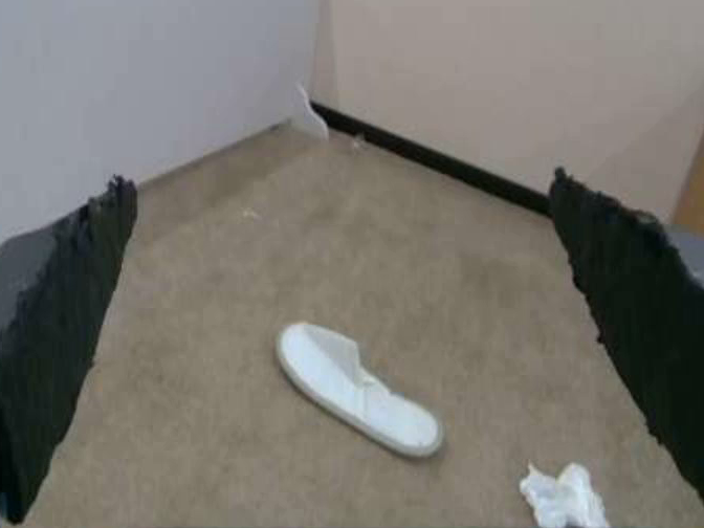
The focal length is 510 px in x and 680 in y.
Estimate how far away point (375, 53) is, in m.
1.651
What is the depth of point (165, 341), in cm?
77.0
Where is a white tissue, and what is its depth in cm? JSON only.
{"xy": [563, 497], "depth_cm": 66.0}
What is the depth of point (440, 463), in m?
0.689
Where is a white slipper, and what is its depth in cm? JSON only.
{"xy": [357, 388], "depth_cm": 73.2}
